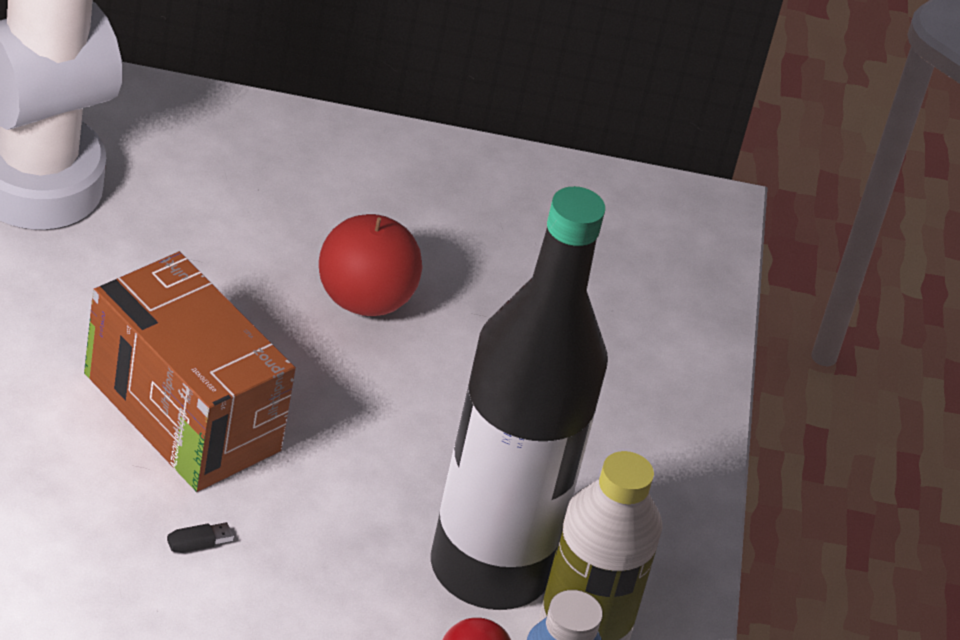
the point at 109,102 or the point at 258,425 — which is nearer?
the point at 258,425

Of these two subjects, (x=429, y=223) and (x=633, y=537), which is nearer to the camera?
(x=633, y=537)

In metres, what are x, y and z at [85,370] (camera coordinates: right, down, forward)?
(-0.249, 0.032, 2.091)

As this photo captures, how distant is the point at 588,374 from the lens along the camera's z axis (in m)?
1.888

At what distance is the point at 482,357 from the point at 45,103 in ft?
1.264

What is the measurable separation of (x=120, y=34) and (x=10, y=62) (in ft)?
1.894

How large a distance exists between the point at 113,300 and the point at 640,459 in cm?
35.1

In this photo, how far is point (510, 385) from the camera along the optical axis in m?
1.882

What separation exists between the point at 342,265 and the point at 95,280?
0.164 meters

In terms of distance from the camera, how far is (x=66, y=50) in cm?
210.1

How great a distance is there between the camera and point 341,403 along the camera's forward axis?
2113 millimetres

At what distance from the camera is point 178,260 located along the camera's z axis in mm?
2072

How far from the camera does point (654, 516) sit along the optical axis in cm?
193.7

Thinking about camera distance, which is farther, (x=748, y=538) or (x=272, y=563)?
(x=748, y=538)

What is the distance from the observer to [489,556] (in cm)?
197.7

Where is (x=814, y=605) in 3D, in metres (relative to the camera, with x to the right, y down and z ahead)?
(0.331, 0.283, 3.280)

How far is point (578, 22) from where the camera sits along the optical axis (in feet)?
8.542
